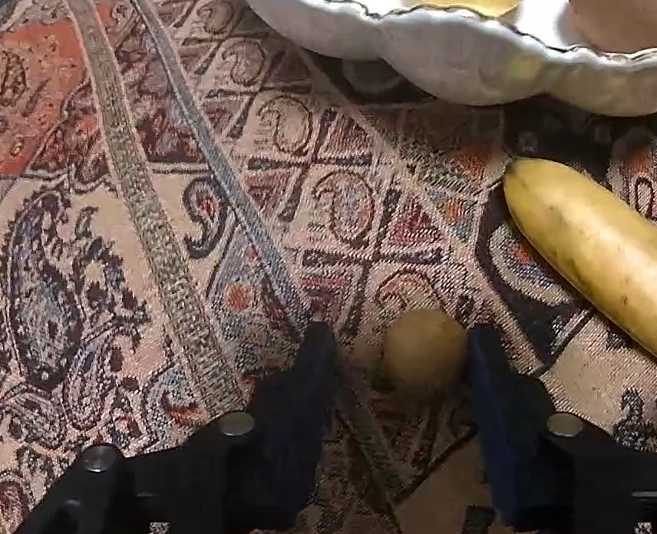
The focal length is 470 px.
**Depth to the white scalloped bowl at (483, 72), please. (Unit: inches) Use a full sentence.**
Seen from the camera, the white scalloped bowl at (483, 72) lies at a depth of 4.1 in.

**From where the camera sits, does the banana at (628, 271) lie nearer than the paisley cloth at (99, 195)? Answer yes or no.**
Yes.

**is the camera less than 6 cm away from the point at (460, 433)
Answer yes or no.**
No.

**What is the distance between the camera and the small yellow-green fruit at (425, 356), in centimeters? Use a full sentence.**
Measured from the camera, the small yellow-green fruit at (425, 356) is 11.1 cm away.

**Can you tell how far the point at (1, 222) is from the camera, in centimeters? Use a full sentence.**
The range from the camera to the point at (1, 222) is 16.2 cm.

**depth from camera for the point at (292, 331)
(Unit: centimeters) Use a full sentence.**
Looking through the camera, the point at (292, 331) is about 13.4 cm away.

